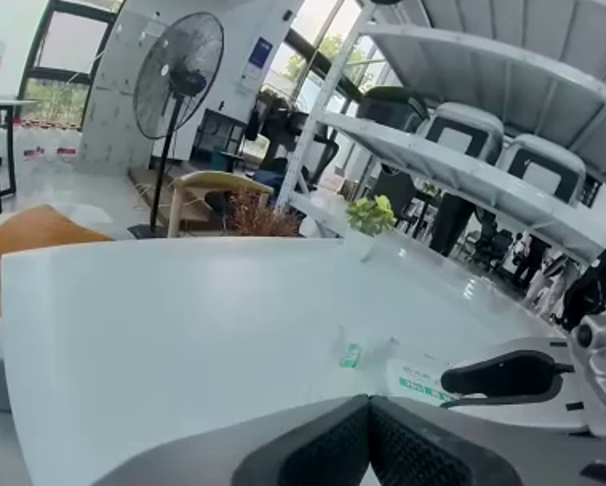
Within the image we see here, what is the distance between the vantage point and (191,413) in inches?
5.33

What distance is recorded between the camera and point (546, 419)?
0.07m

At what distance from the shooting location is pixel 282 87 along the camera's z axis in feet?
14.15

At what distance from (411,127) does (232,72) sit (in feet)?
12.28

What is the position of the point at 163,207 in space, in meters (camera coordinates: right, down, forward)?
(-1.164, -0.317, 1.996)

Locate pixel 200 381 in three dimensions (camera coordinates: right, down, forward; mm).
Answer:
(-80, 98, 161)

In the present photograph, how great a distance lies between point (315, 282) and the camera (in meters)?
0.37

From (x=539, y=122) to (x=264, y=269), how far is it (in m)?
1.25

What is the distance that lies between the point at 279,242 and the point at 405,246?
2.327 feet

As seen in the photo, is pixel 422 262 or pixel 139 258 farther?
pixel 422 262

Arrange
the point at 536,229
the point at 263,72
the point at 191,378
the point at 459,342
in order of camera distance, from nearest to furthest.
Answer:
the point at 191,378 → the point at 459,342 → the point at 536,229 → the point at 263,72

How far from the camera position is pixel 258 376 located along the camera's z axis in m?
0.18

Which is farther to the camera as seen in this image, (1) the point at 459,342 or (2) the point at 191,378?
(1) the point at 459,342

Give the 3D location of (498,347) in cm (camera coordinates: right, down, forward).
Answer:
(16.8, 8.9, 15.2)

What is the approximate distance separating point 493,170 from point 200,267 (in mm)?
740

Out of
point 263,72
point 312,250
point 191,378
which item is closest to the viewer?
point 191,378

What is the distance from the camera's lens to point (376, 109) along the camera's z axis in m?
0.96

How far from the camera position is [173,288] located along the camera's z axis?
0.25m

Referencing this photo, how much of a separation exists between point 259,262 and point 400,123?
0.85 metres

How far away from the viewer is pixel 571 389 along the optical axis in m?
0.07

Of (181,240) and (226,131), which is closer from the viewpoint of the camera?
(181,240)

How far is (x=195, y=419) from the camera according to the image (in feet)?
0.43

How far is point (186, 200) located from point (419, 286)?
87.19 inches
